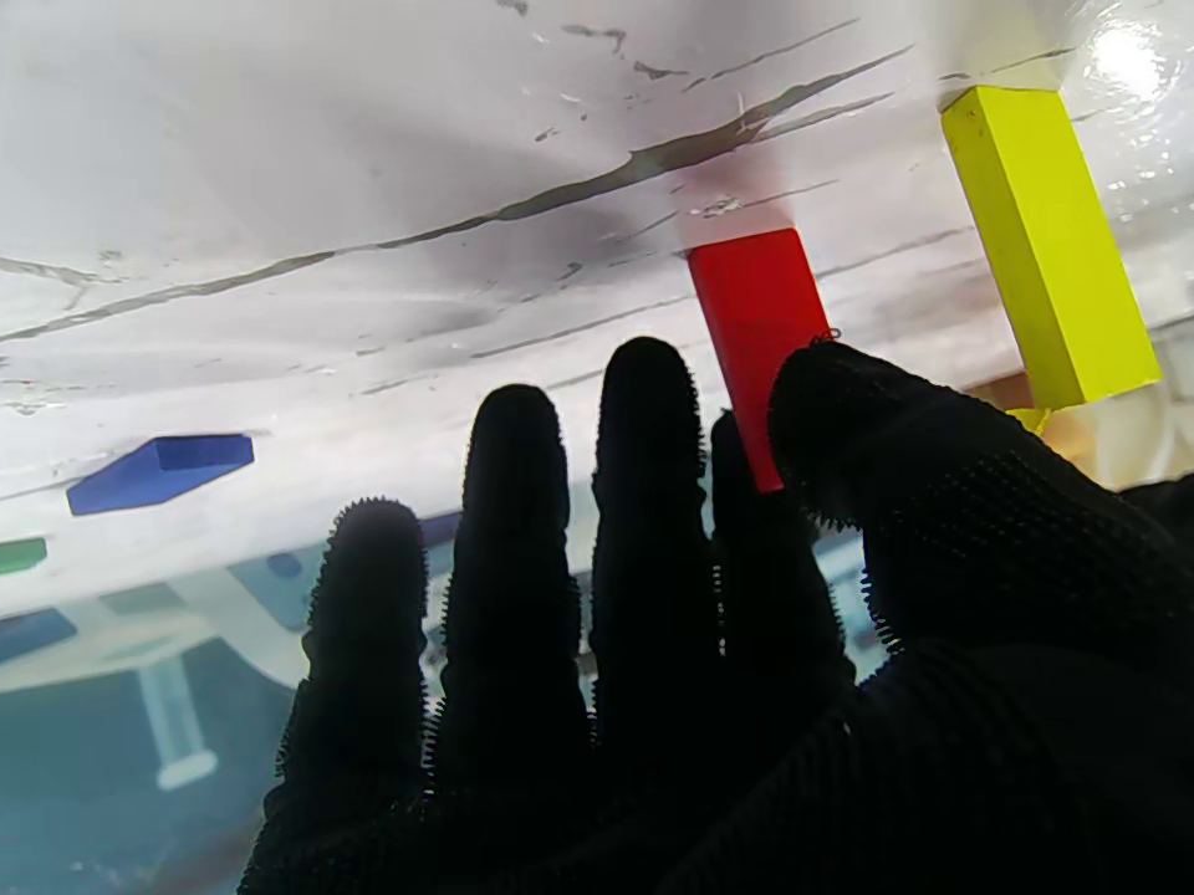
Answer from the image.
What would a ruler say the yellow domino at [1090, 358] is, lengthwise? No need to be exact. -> 2 in
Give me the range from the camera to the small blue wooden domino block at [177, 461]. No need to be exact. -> 6 in
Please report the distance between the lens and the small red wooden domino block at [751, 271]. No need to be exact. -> 4 in
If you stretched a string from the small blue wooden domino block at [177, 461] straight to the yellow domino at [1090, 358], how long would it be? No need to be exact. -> 7 in
